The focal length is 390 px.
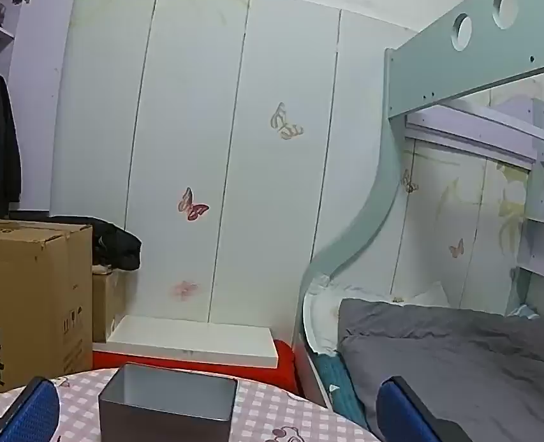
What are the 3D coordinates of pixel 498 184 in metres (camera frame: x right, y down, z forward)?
(1.097, -0.203, 1.678)

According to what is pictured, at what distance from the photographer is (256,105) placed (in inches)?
60.88

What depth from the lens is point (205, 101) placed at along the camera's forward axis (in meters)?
1.523

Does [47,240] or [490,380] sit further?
[490,380]

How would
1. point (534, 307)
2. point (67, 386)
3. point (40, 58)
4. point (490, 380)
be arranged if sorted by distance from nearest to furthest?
point (67, 386) < point (490, 380) < point (40, 58) < point (534, 307)

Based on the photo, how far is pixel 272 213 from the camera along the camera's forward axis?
62.97 inches

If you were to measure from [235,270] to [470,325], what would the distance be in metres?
0.977

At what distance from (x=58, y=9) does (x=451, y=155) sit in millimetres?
1819

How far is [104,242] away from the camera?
4.131ft

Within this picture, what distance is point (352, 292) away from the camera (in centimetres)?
161.3

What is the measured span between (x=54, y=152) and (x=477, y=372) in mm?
1789

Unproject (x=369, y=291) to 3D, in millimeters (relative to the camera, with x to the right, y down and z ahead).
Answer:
(428, 294, 1663)

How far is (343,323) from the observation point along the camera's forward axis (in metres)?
1.366

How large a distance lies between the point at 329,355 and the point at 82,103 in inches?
54.43

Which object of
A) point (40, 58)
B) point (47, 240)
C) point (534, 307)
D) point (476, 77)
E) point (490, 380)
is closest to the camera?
point (47, 240)

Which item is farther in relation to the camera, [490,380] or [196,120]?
[196,120]

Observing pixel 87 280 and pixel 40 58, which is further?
pixel 40 58

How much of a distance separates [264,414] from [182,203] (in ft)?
3.882

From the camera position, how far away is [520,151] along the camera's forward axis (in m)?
1.643

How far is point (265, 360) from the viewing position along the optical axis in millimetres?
1333

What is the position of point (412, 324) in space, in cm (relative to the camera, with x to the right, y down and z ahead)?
(52.3, 36.2, 134.3)

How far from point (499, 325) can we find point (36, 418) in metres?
1.637

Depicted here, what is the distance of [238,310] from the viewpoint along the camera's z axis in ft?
5.345
